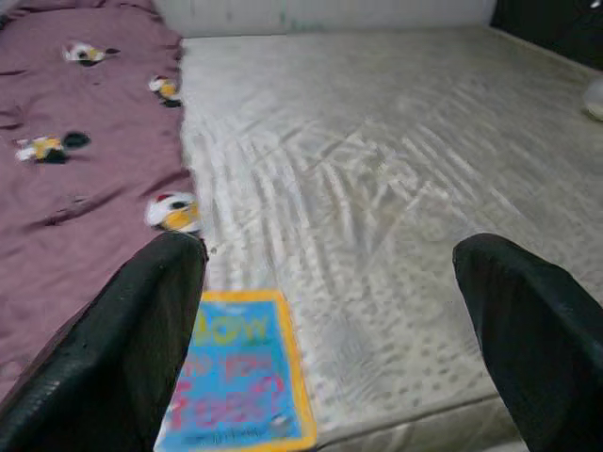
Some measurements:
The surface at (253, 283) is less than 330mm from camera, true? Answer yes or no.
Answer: No.
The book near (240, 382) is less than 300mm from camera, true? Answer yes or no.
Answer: No.
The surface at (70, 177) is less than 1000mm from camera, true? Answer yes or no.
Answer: Yes.
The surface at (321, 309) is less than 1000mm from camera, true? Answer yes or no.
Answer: Yes.
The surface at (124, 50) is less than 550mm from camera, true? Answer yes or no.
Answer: No.
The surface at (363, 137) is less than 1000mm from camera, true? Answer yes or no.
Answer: Yes.
